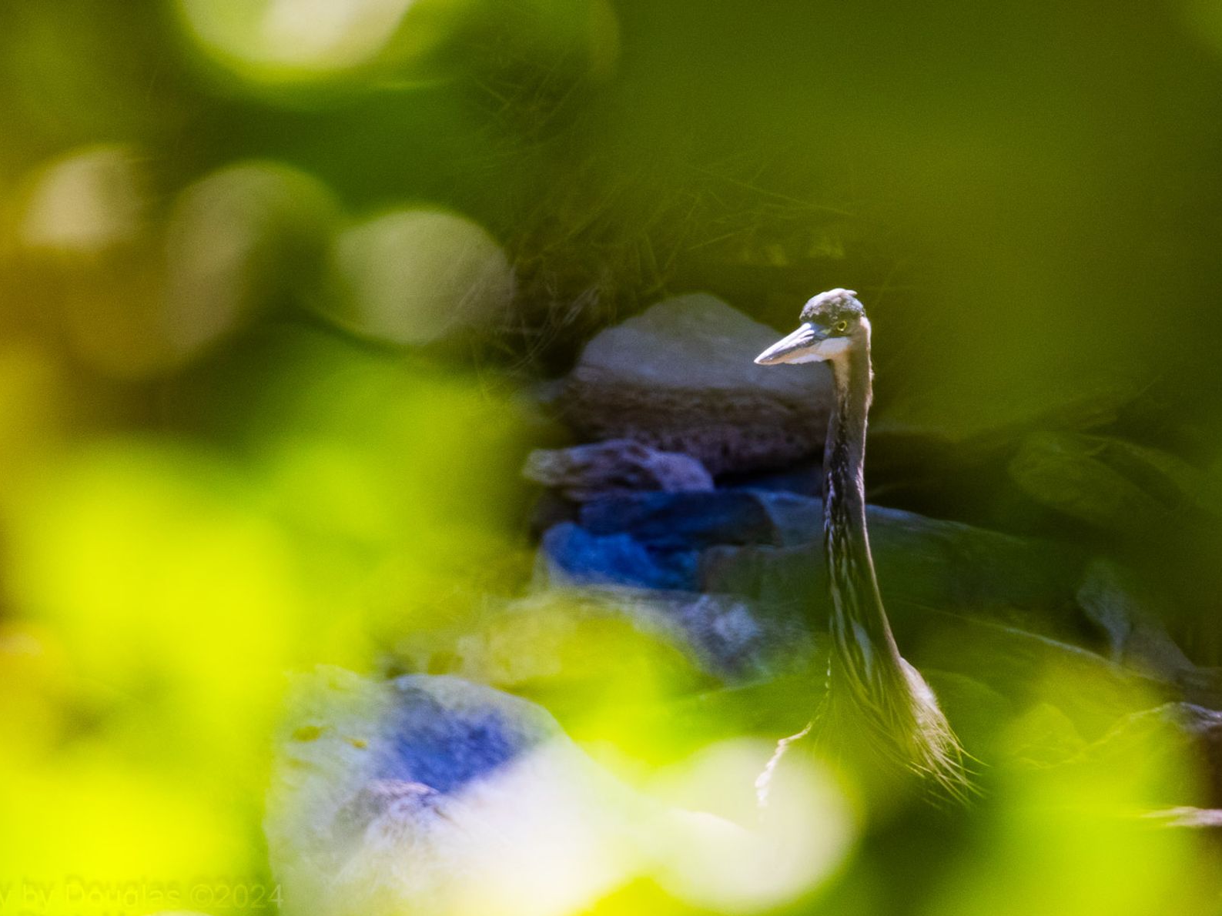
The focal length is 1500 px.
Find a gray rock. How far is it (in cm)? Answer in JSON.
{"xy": [434, 813], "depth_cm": 203.9}
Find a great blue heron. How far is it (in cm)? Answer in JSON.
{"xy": [858, 623], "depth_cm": 195.0}
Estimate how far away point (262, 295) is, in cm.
242.2
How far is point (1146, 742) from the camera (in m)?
1.984
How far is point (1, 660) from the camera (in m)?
2.121
